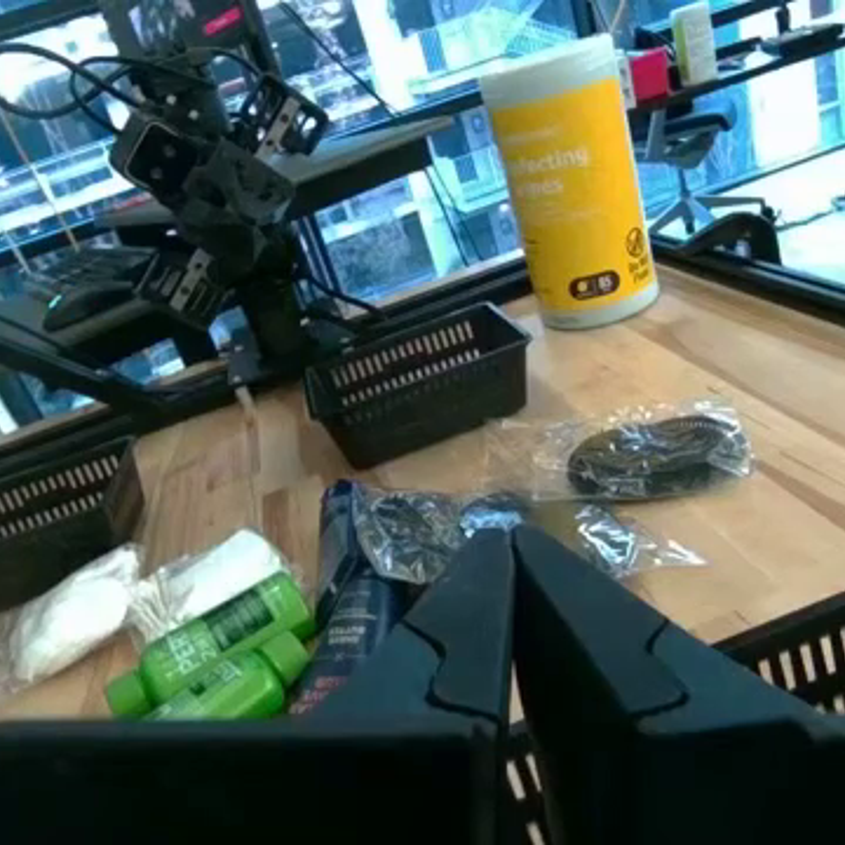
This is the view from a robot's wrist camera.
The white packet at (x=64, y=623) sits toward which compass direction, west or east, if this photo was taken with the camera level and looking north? west
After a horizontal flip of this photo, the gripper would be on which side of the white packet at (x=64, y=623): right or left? left
